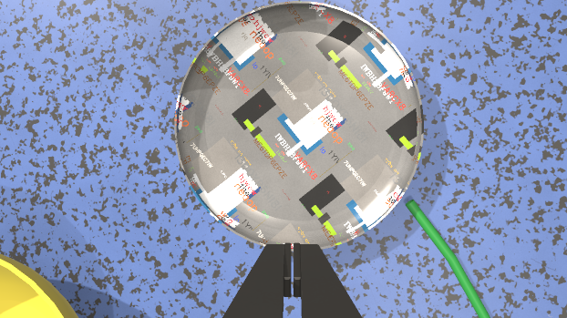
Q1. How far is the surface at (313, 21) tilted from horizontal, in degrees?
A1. Roughly 28 deg.

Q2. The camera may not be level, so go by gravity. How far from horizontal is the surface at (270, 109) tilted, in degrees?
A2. Roughly 0 deg.

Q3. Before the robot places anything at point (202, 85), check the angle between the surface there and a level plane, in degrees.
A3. Roughly 28 deg.

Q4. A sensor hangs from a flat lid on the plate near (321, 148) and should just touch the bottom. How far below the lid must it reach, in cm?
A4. Roughly 1.3 centimeters.

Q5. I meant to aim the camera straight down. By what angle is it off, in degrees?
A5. Roughly 8 deg.

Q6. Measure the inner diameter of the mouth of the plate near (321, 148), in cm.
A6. Roughly 14.7 centimeters.

